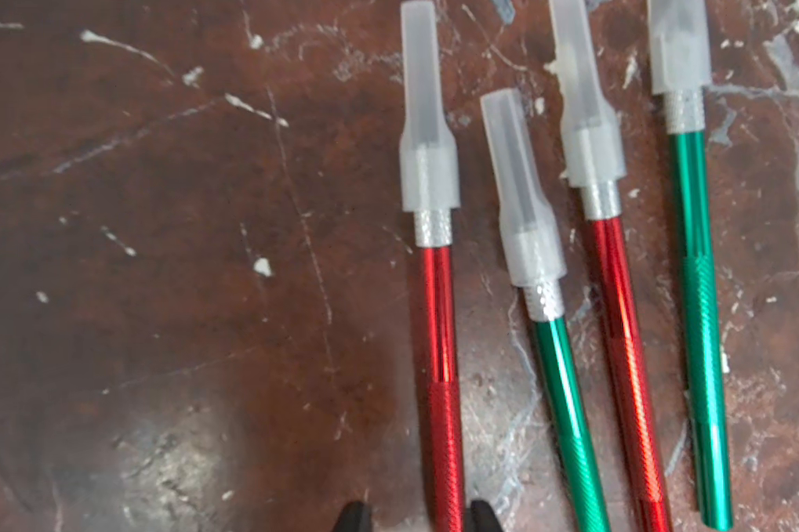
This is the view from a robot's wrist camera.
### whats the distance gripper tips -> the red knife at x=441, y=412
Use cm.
2.7 centimetres

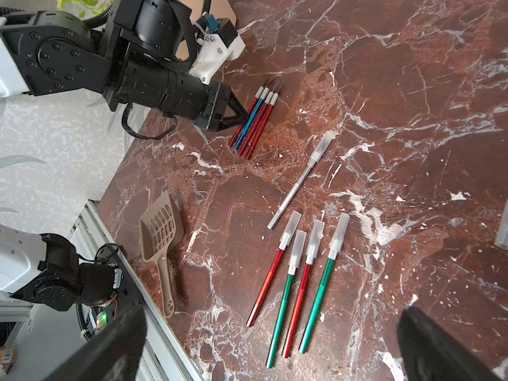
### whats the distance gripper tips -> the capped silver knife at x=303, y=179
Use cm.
25.5 centimetres

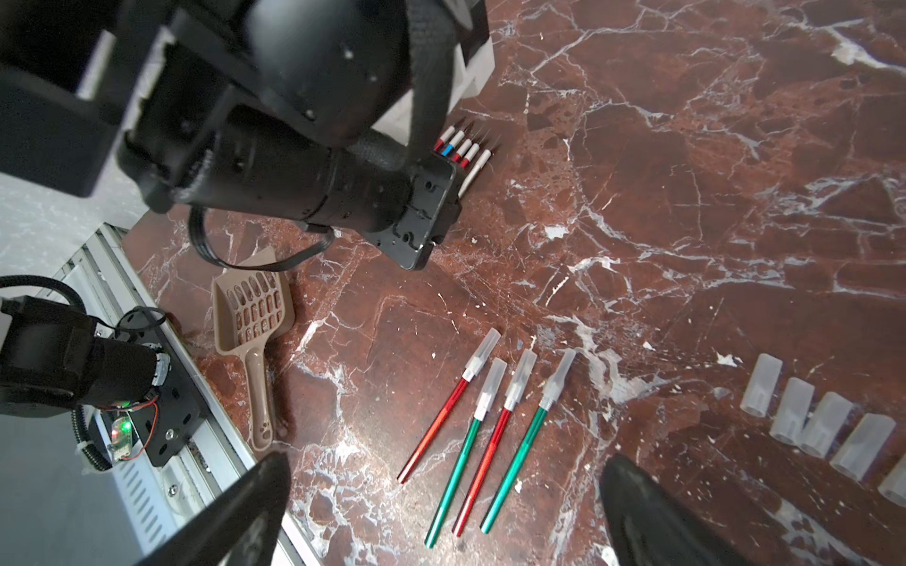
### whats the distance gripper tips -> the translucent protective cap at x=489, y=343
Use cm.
18.5 centimetres

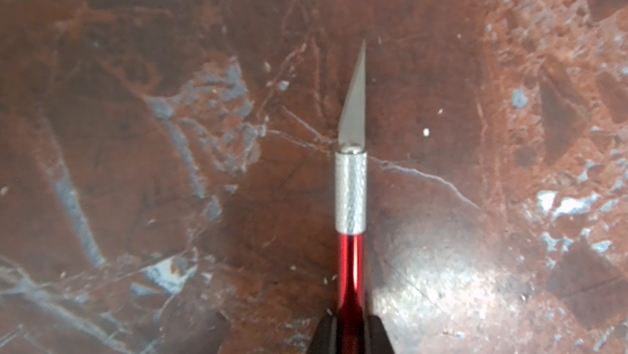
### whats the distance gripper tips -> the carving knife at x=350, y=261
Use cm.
2.3 centimetres

